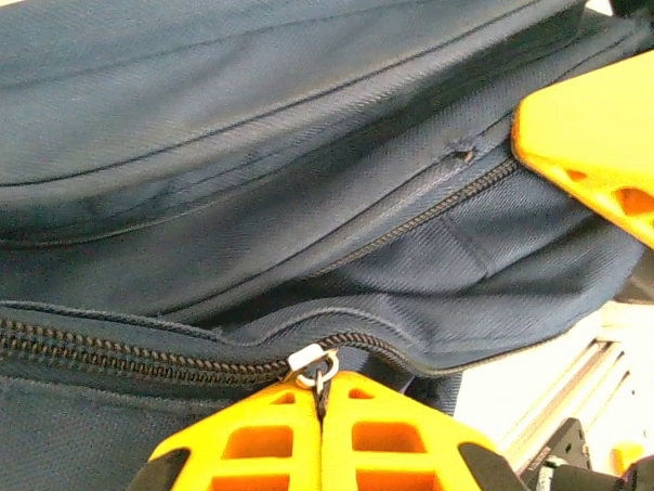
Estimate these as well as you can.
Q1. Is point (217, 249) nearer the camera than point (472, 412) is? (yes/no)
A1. Yes

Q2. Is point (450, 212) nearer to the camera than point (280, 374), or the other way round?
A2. point (280, 374)

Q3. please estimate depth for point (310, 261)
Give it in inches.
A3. 4.1

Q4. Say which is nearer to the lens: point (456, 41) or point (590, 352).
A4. point (456, 41)

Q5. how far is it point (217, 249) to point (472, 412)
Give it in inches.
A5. 13.2

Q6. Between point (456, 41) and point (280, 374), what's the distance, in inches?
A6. 3.5

